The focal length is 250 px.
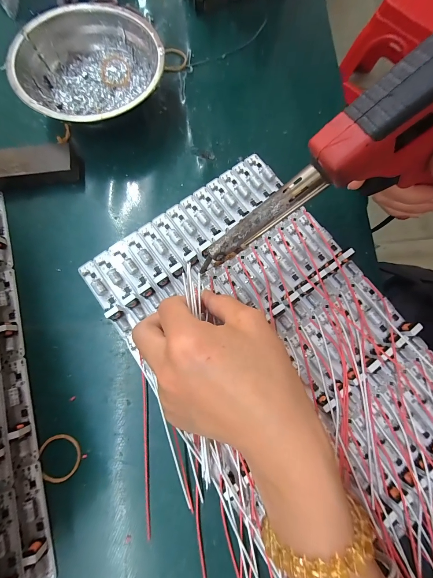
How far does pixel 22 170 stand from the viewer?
0.209 m

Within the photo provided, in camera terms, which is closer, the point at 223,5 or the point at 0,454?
the point at 0,454

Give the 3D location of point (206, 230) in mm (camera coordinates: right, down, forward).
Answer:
(-9, -53, 222)

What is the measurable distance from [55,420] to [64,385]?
2.6 centimetres

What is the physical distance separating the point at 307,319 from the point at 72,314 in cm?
19.4

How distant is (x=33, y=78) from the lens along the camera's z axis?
0.721 ft

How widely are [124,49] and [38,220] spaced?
18.9cm

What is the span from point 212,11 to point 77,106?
189mm

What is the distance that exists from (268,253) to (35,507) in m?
0.254

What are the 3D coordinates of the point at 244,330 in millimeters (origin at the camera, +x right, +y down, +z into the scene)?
(15, 23, 139)

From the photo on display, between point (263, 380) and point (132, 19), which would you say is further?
point (132, 19)

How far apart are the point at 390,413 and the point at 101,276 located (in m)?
0.255

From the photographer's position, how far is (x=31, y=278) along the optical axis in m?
0.210

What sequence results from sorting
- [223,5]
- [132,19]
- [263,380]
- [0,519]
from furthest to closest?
[223,5] → [132,19] → [0,519] → [263,380]

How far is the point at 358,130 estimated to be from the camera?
4.82 inches

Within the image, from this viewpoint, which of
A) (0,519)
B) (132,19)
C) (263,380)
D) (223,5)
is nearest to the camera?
(263,380)

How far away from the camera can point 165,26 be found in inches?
10.62

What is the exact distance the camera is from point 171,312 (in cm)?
14.3

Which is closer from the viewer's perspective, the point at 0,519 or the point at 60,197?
the point at 0,519

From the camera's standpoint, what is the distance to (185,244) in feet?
0.715

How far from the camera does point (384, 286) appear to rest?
343 mm

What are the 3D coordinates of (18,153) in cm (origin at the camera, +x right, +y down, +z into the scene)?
(-17.1, -11.8, 21.2)

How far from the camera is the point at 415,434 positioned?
188 mm
